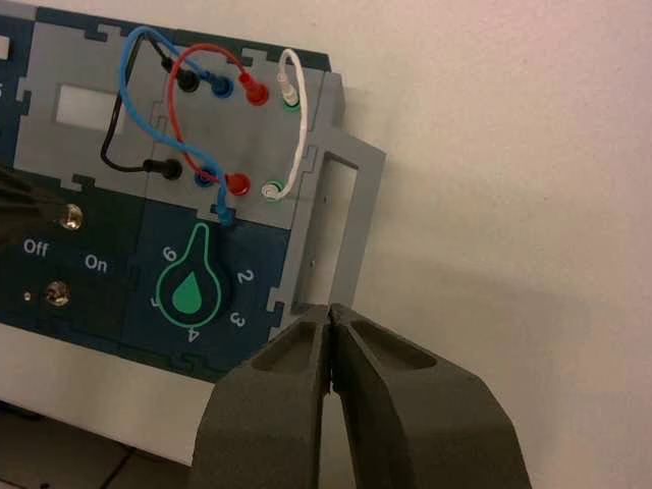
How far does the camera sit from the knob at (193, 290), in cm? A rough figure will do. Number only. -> 26
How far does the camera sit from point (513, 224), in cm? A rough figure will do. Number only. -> 33
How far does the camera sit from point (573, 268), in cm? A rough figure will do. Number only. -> 33
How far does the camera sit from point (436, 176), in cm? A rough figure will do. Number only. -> 34
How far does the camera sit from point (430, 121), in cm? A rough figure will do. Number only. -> 34
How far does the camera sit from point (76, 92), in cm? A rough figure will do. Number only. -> 28
